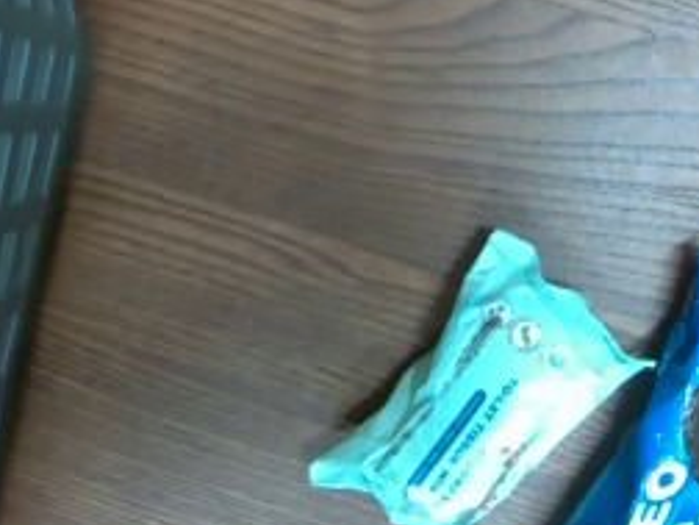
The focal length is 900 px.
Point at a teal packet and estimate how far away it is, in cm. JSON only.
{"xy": [525, 365], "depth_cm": 35.7}
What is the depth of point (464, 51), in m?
0.39
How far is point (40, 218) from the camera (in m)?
0.35
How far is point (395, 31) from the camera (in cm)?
39.1
